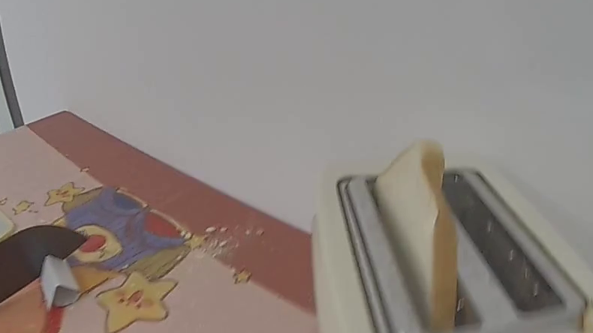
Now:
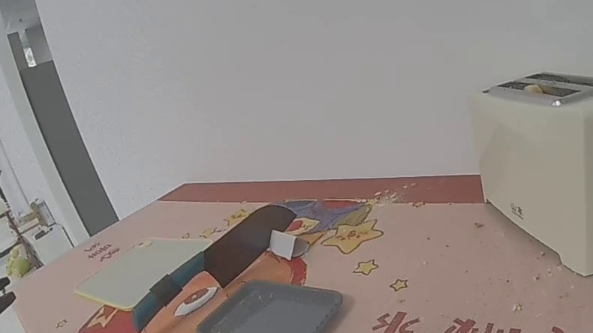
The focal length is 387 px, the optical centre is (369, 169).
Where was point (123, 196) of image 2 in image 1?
[29, 99]
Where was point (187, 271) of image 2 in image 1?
out of view
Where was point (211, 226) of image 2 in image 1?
[31, 197]
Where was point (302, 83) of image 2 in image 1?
[163, 42]
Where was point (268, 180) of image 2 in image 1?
[132, 145]
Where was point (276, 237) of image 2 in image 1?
[49, 267]
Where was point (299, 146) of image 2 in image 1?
[157, 119]
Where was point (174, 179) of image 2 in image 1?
[63, 101]
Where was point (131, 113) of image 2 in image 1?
[29, 13]
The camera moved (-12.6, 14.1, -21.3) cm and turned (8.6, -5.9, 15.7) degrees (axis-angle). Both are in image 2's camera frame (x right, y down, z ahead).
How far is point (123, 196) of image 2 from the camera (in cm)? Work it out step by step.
Same point in image 1: (29, 99)
Lens distortion: too large to triangulate
Estimated depth ≈ 148.7 cm
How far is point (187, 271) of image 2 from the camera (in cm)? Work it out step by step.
Same point in image 1: out of view, so can't triangulate
Estimated depth ≈ 45.1 cm
